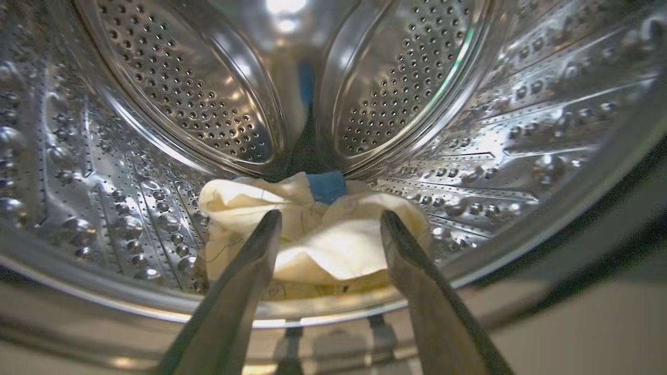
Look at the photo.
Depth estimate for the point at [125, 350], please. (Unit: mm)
~128 mm

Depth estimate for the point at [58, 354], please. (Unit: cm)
~11.1 cm

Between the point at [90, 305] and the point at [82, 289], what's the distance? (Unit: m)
~0.010 m

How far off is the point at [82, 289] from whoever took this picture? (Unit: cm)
~13.4 cm

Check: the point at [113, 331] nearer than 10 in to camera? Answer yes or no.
Yes

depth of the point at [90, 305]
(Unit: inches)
~5.2 in

